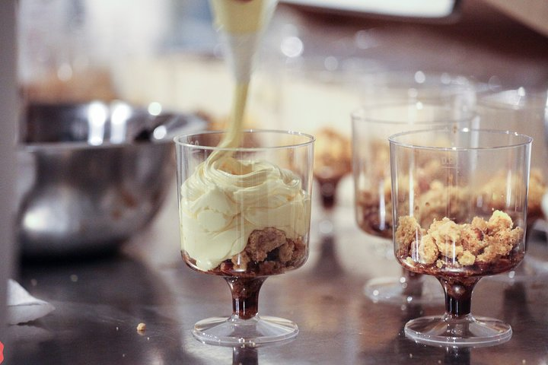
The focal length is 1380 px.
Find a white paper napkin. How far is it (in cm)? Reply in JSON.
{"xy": [24, 305], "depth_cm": 72.2}
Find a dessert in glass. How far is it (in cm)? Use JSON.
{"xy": [380, 185], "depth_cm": 78.7}
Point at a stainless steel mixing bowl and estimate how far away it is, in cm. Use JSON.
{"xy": [93, 175], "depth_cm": 81.9}
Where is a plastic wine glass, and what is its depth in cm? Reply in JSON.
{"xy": [459, 222], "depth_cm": 67.4}
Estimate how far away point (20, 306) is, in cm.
72.1
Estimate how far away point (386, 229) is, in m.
0.78
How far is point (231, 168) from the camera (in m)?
0.67
